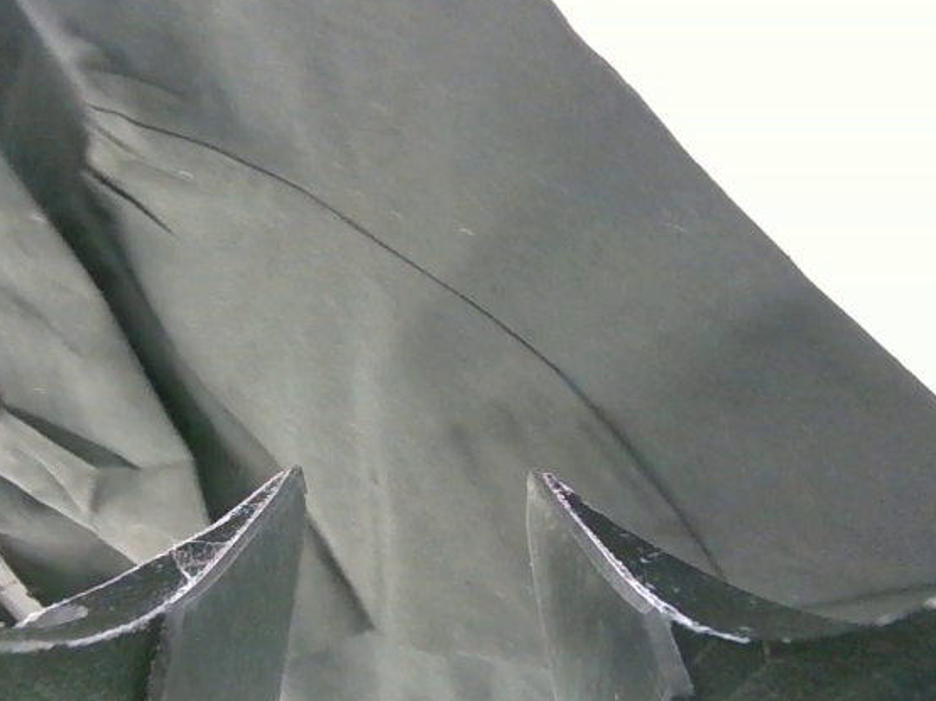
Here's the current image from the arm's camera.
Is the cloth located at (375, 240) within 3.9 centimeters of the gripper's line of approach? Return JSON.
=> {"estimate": true}
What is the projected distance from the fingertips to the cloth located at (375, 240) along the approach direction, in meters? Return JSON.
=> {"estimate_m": 0.06}
